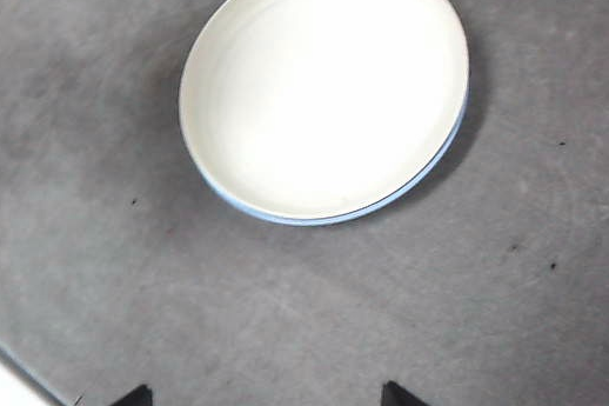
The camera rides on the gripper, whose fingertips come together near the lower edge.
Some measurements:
Relative to the gripper, the white plate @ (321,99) is on the right.
Looking down the gripper's axis, the fingertips are behind the white plate by 308 millimetres.
Measured in the wrist cam image, the white plate's vertical distance from the end effector's aim line is 50 millimetres up.
